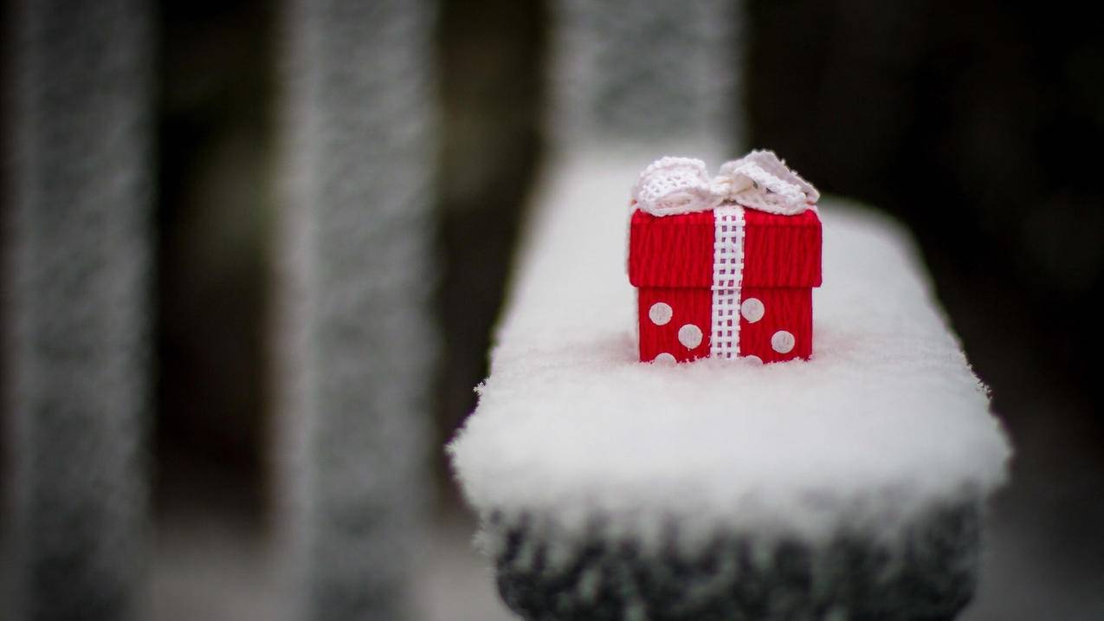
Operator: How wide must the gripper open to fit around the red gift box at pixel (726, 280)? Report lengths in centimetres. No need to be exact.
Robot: Roughly 3 centimetres.
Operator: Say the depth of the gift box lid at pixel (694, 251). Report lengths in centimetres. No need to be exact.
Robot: About 18 centimetres.
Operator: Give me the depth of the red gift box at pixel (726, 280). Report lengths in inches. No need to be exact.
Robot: The depth is 7 inches.
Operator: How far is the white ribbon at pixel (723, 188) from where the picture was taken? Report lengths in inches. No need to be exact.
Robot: The white ribbon at pixel (723, 188) sits about 7 inches away.
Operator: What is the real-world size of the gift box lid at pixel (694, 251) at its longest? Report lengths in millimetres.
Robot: That's around 30 millimetres.
